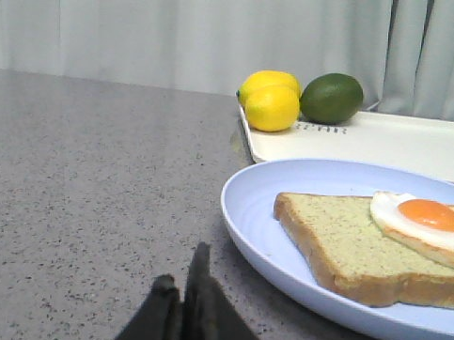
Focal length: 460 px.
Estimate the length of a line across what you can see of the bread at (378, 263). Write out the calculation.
Physical span: about 12.7 cm
Edge pixels: (277, 195), (444, 307)
Span in the image = sqrt((444 - 277)^2 + (307 - 195)^2) = 201 px
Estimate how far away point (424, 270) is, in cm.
26.0
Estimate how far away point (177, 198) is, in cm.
37.2
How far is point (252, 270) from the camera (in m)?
0.29
